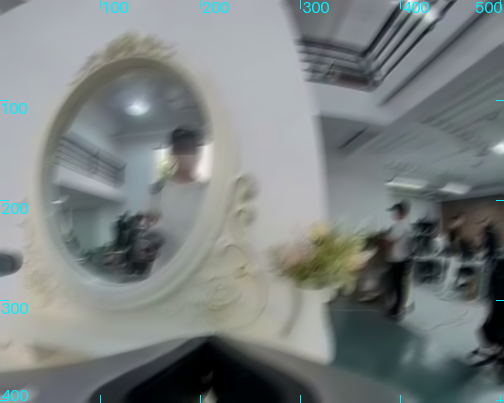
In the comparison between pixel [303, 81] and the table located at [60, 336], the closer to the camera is the table located at [60, 336].
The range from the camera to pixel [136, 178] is forty-two centimetres.
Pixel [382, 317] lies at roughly two hundred twenty-five centimetres from the camera.
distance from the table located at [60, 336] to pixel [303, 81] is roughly eighty-three centimetres
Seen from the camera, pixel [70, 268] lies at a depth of thirty-two centimetres.
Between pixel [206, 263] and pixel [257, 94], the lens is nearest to pixel [206, 263].
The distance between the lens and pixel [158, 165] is forty-three centimetres.
